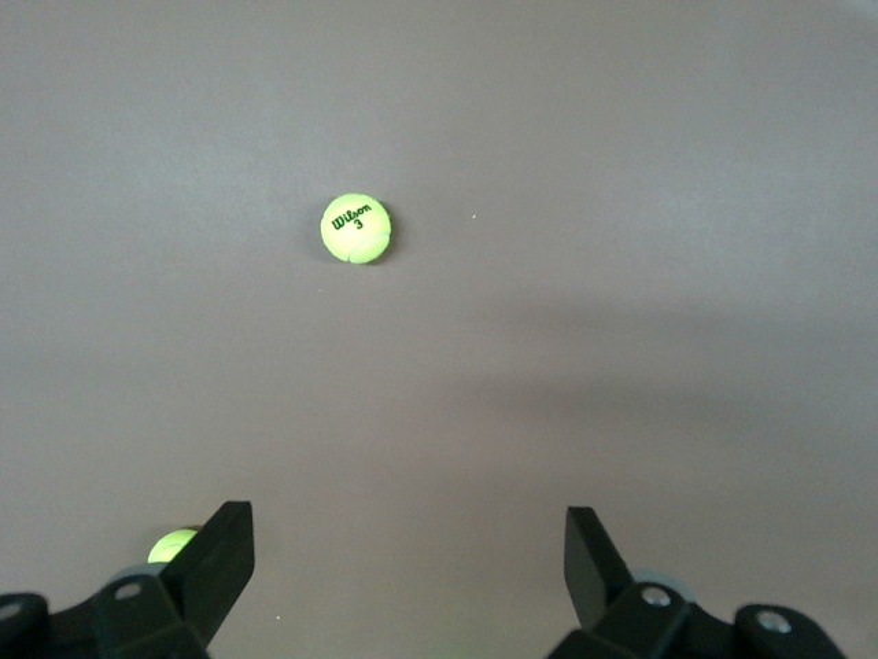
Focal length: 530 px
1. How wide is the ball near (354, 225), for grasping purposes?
Approximately 6.6 centimetres.
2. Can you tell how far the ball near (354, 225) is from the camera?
Looks like 50.6 centimetres.
